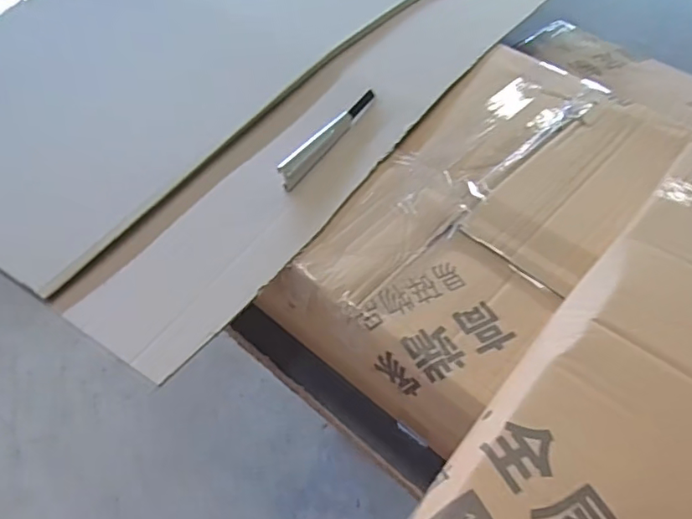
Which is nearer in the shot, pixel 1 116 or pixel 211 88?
pixel 1 116

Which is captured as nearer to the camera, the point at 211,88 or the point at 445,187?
the point at 445,187

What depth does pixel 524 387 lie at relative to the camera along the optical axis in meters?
0.432

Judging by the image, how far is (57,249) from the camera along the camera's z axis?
958mm

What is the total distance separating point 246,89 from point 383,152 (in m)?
0.572

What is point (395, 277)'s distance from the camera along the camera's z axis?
56.8cm

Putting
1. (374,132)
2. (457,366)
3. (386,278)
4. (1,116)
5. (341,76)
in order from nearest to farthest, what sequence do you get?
(457,366) → (386,278) → (374,132) → (341,76) → (1,116)

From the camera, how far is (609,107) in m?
0.777

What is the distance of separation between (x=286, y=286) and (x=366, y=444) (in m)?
0.213

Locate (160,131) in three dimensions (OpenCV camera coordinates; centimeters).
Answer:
(-36.1, -25.1, 107.3)

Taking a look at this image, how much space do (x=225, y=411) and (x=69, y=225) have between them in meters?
0.636

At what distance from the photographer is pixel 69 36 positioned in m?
0.992

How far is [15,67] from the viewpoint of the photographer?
93.6 cm

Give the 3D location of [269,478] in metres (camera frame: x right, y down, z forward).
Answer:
(-0.180, 0.513, 1.290)

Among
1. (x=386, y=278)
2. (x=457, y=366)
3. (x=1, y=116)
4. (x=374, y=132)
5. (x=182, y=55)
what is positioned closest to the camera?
(x=457, y=366)

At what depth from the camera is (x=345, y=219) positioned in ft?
2.041

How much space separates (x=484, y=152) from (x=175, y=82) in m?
0.673

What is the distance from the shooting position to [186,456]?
132.9 centimetres

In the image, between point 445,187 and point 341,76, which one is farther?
point 341,76

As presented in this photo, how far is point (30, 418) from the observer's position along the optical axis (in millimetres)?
1395

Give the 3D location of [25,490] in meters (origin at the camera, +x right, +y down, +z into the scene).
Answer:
(-0.737, 0.531, 1.267)

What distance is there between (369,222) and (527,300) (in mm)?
188

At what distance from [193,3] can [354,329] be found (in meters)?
0.845
